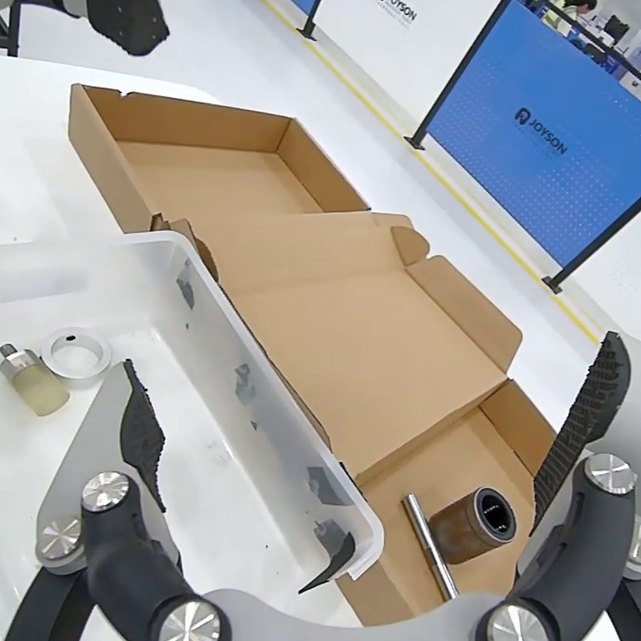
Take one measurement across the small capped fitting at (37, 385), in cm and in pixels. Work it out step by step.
Real size ≈ 6.0 cm
Edges: (0, 348), (60, 408)
Apparent size = √((60 − 0)² + (408 − 348)²) = 85 px
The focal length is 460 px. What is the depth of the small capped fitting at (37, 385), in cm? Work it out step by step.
Depth = focal length × real size ÷ apparent size = 460 × 6.0 ÷ 85 = 32.5 cm
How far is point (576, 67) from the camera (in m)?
2.436
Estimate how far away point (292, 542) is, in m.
0.357
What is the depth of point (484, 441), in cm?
55.5
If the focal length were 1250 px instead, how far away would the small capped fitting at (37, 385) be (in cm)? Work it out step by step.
Depth = focal length × real size ÷ apparent size = 1250 × 6.0 ÷ 85 = 88.2 cm
